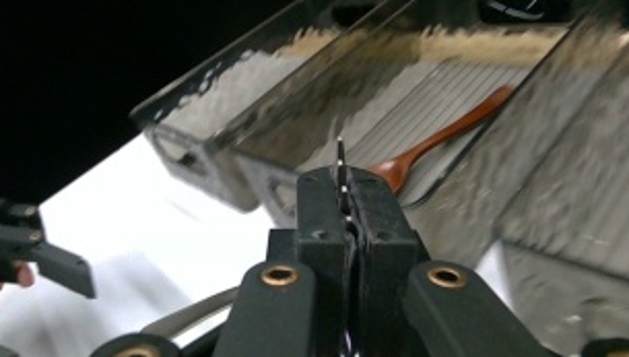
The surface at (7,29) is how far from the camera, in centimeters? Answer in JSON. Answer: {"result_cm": 77.5}
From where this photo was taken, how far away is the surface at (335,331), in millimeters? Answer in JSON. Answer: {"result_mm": 78}
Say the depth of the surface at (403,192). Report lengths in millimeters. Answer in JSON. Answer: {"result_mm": 319}
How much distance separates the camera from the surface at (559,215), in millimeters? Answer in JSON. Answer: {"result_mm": 229}
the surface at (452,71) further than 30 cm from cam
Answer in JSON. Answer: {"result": true}
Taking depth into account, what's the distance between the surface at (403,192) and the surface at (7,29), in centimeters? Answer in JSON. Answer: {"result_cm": 81.9}
